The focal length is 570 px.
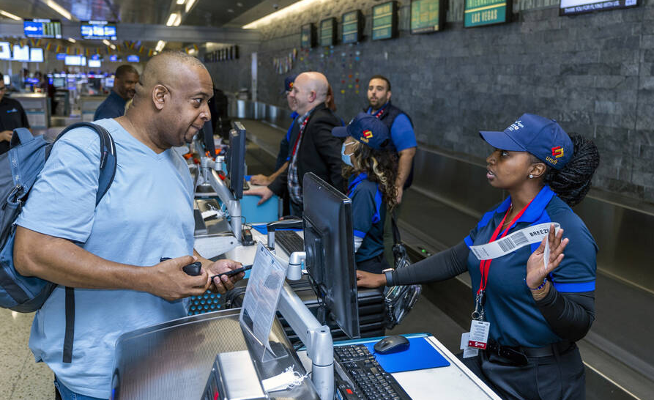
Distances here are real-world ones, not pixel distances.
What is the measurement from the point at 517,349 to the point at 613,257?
9.40 feet

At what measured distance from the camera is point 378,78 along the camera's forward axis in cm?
530

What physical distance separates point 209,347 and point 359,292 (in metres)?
0.91

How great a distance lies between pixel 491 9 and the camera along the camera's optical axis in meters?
5.98

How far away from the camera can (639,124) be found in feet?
13.9

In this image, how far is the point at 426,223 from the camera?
5823 millimetres

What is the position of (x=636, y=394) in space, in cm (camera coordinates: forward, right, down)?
(264, 144, 90)

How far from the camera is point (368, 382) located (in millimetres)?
1539

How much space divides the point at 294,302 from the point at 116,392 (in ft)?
1.40

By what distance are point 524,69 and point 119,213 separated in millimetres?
5068

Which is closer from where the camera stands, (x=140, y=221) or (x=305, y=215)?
(x=140, y=221)

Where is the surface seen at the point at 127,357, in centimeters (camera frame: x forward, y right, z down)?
(140, -47, 37)

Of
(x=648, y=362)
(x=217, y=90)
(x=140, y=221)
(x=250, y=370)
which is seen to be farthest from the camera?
(x=217, y=90)

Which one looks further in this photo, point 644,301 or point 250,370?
point 644,301

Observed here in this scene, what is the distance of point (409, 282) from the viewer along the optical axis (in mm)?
2112

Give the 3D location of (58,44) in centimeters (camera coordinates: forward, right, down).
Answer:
(3121, -1431, -835)

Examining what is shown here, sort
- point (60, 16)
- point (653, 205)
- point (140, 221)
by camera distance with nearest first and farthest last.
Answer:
point (140, 221)
point (653, 205)
point (60, 16)

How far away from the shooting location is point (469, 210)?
6.31 m

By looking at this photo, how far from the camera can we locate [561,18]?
16.5 ft

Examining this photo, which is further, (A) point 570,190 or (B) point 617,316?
(B) point 617,316

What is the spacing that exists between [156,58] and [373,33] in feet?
26.4

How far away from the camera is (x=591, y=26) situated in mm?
4642

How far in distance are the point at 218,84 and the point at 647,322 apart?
2788 cm
